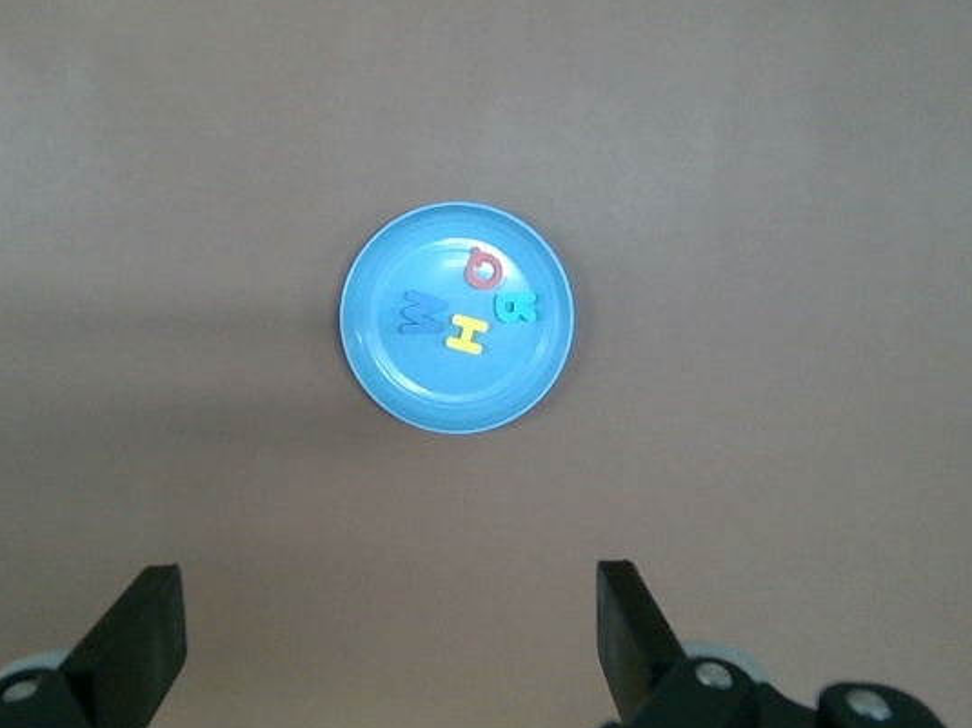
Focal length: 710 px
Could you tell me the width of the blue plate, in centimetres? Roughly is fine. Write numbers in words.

Twenty centimetres.

